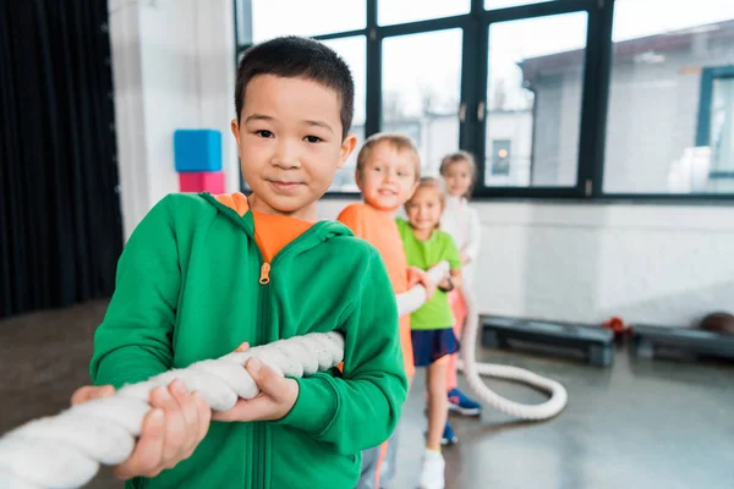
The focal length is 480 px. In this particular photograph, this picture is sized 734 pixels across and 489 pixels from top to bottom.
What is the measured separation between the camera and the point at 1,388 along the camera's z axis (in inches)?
91.5

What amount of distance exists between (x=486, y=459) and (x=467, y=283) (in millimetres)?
799

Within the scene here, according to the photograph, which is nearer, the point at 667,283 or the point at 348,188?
the point at 667,283

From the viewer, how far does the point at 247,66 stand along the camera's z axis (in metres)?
0.66

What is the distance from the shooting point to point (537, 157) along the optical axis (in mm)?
3598

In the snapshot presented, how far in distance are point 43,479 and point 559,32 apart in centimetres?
387

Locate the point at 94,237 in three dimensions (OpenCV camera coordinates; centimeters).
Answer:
(-243, -6, 429)

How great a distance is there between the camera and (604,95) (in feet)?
10.9

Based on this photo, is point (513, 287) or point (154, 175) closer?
point (513, 287)

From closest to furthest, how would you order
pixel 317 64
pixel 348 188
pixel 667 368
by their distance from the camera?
pixel 317 64 → pixel 667 368 → pixel 348 188

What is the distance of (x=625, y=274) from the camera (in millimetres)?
3303

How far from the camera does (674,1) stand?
3191mm

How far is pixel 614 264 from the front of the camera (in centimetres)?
333

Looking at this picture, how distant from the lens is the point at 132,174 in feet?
14.5

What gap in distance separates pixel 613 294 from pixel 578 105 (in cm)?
136

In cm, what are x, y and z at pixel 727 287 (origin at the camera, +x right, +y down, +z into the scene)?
(231, 28, 307)

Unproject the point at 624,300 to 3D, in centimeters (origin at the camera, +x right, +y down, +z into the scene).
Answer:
(178, 38, 332)

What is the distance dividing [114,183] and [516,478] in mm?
4220

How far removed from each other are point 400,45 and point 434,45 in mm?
310

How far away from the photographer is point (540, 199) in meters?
3.52

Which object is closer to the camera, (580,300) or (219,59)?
(580,300)

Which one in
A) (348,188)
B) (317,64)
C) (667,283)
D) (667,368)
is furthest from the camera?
(348,188)

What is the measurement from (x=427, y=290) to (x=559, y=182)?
8.73ft
